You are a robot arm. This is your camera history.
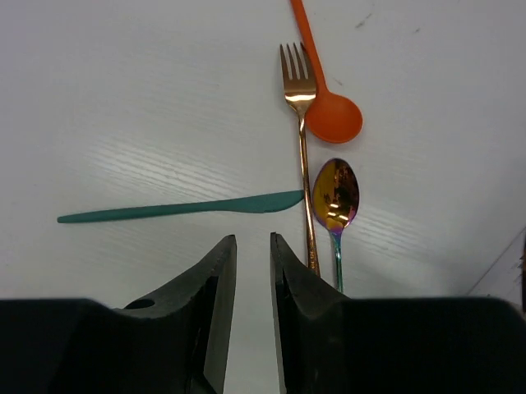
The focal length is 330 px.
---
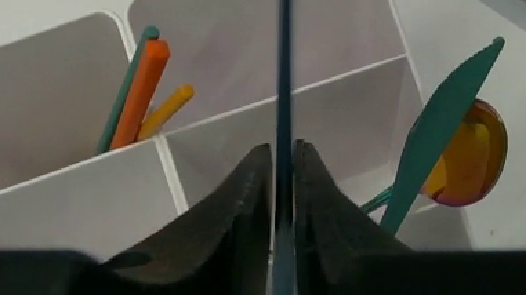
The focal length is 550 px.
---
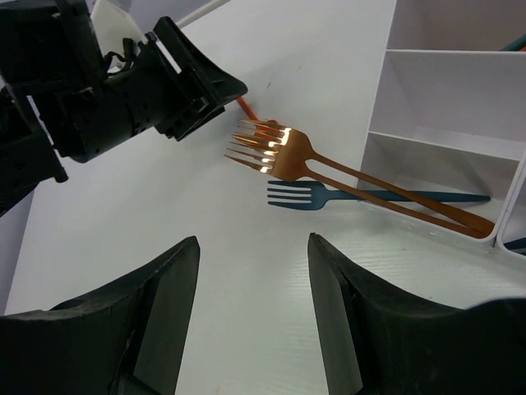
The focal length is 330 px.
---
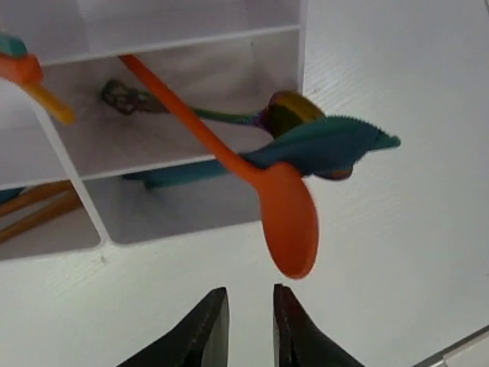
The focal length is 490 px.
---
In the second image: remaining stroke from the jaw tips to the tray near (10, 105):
2.2 inches
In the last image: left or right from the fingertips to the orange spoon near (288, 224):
Right
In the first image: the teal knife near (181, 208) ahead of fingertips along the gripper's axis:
2.8 inches
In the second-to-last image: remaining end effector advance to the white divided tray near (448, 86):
4.6 inches
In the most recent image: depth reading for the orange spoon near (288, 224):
6.6 inches
